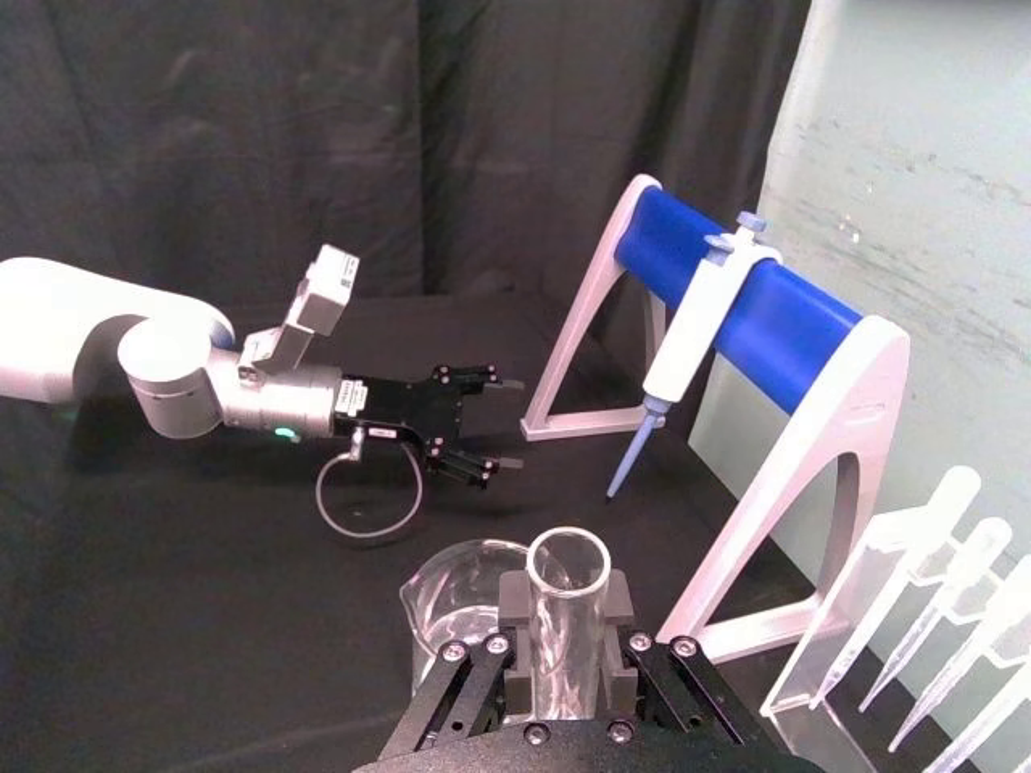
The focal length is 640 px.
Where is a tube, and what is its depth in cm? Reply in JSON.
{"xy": [567, 559], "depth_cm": 14.8}
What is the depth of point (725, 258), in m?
0.408
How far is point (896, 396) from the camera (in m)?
0.356
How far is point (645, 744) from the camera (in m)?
0.097
